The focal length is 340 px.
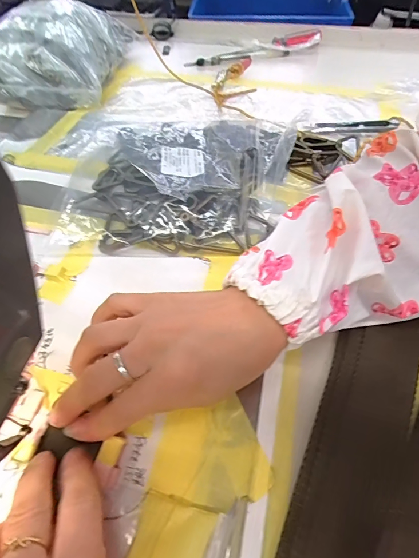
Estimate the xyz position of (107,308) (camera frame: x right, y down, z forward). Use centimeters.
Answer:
(-6.2, 1.8, 20.9)

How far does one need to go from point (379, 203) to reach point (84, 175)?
27.5 cm

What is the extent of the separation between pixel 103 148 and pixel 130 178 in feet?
0.138

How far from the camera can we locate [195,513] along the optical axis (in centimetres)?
17.6

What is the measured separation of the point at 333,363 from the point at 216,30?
0.623 m

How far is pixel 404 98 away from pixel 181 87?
298 mm

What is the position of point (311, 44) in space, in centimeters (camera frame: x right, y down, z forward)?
(16.0, -36.9, 54.1)

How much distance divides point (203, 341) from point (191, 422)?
60mm

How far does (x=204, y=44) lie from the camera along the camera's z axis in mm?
597

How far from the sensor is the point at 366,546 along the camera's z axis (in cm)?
16.0

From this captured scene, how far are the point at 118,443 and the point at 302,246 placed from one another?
0.508 feet

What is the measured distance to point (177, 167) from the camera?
1.050 ft

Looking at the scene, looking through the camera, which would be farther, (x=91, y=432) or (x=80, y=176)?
(x=80, y=176)

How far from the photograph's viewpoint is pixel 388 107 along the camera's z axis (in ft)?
1.448

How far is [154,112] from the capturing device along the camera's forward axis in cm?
44.2

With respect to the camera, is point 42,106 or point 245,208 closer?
point 245,208

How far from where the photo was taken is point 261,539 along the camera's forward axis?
171mm

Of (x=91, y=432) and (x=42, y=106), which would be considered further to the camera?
(x=42, y=106)

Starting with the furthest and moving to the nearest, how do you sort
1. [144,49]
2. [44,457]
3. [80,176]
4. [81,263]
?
1. [144,49]
2. [80,176]
3. [81,263]
4. [44,457]

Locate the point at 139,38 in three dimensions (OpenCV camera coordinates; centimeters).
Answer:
(-11.9, -41.1, 58.7)

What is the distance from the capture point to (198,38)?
606 millimetres

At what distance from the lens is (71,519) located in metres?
0.141

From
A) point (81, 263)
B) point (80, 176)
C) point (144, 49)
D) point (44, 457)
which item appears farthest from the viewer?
point (144, 49)
